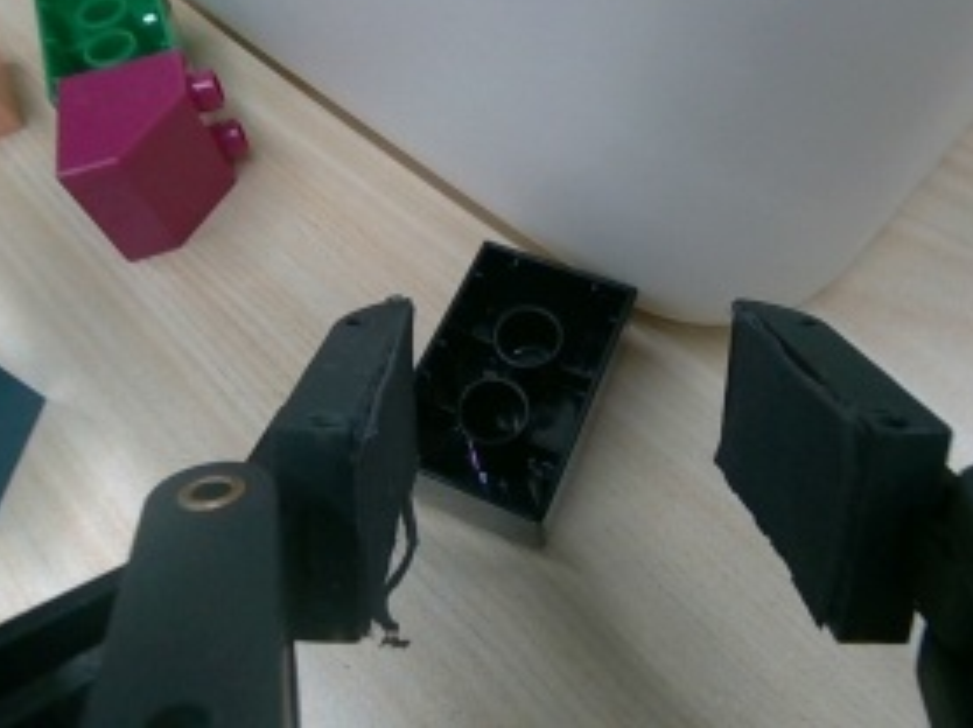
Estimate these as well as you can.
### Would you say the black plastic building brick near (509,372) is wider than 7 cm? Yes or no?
No

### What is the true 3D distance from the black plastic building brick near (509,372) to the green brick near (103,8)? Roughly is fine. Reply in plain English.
Between the black plastic building brick near (509,372) and the green brick near (103,8), the distance is 16 cm.

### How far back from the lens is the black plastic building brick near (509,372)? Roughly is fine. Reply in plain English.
The black plastic building brick near (509,372) sits 14 cm from the camera.

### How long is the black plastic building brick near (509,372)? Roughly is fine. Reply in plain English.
From one end to the other, the black plastic building brick near (509,372) is roughly 5 cm.

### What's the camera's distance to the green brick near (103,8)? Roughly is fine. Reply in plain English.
The z-distance from the camera to the green brick near (103,8) is 20 cm.

